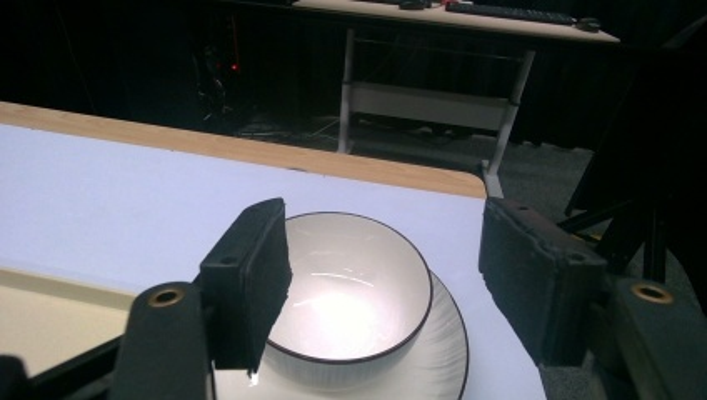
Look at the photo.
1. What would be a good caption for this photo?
A robot gripper hovers around a dark-rimmed white dish stacked on a plate.
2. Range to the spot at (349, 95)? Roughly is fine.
169 cm
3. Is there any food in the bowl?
No, the bowl is empty.
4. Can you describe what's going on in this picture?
Two dark gripper fingers reach over a table where a white bowl with a dark rim rests on a matching plate. The tabletop has a pale surface with a wooden edge, and part of a cream-coloured object sits at the left. Behind it, in a dim room, is another desk with a keyboard on it.
